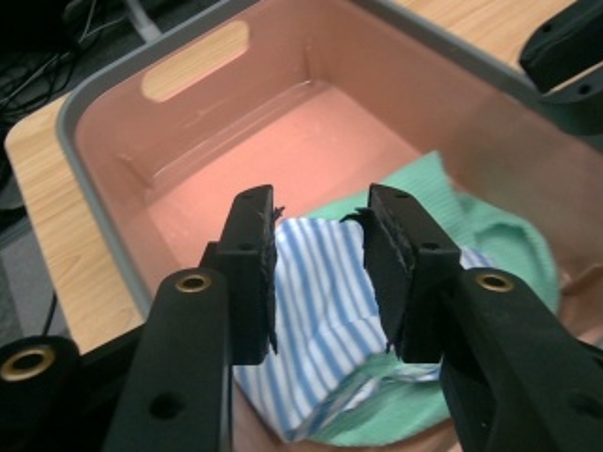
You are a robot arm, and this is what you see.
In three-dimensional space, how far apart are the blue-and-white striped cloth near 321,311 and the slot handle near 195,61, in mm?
About 184 mm

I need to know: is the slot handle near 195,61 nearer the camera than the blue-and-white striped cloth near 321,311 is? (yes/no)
No

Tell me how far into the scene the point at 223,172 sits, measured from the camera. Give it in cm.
About 30.0 cm

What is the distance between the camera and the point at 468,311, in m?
About 0.070 m

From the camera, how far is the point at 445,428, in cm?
About 19.7 cm

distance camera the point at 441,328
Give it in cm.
About 8.1 cm

